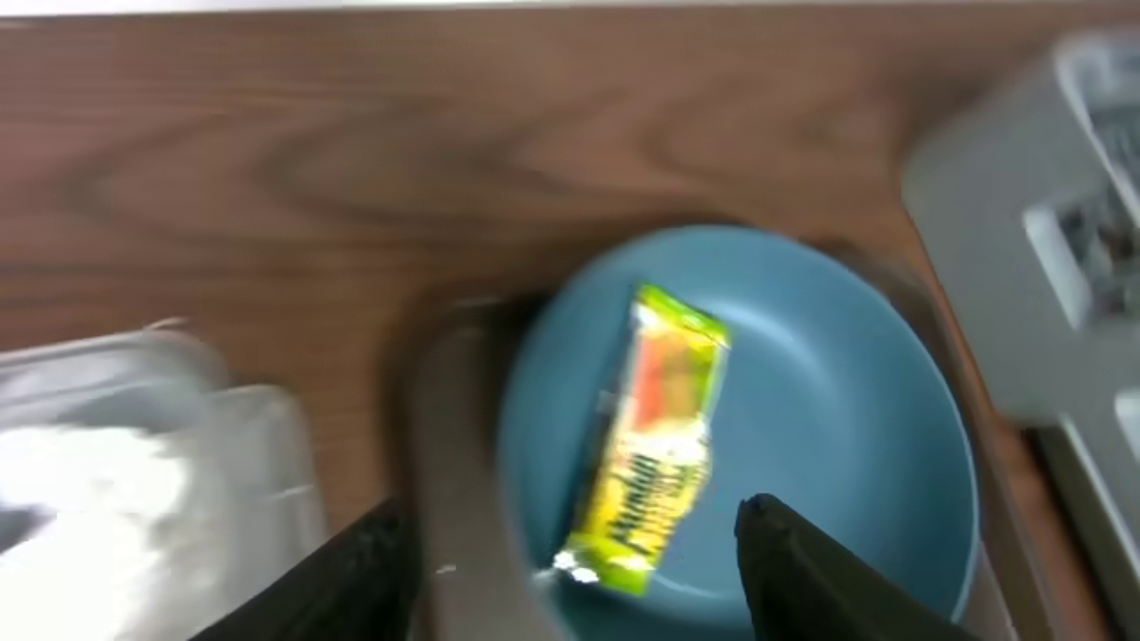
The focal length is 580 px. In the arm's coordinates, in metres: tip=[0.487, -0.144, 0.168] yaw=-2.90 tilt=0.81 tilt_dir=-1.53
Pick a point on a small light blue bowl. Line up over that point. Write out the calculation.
Small light blue bowl: pixel (838, 421)
Where the gripper would land: (491, 521)
Error right in the picture ~ 0.156 m
Error up in the picture ~ 0.045 m
Picture right, in the arm's axes = (cos(yaw), sin(yaw)) = (cos(-2.90), sin(-2.90)) = (-0.971, -0.239)
Picture up, in the arm's axes = (-sin(yaw), cos(yaw)) = (0.239, -0.971)
Move = error right * picture right + error up * picture up = 0.156 * (-0.971, -0.239) + 0.045 * (0.239, -0.971) = (-0.141, -0.081) m
New position = tip + move = (0.487, -0.144) + (-0.141, -0.081) = (0.346, -0.225) m
Distance to move = sqrt((-0.141)**2 + (-0.081)**2) = 0.163 m
Lined up to begin with (within 0.02 m)? 0.163 >= 0.02, so no
